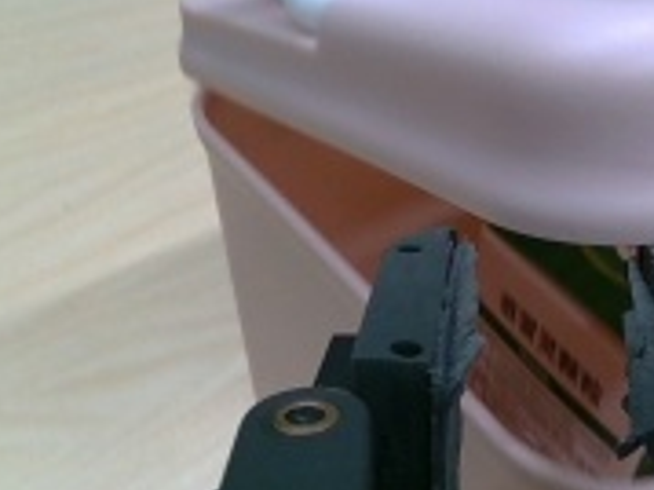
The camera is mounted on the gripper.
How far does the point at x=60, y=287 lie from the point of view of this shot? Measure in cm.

34.4

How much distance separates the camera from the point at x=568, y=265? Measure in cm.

22.5

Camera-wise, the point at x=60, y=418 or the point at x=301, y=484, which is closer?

point at x=301, y=484

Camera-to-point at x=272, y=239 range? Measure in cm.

19.3

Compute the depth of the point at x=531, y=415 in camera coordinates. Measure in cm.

25.5

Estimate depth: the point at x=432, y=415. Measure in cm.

7.5

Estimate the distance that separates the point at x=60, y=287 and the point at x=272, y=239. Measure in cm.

17.8

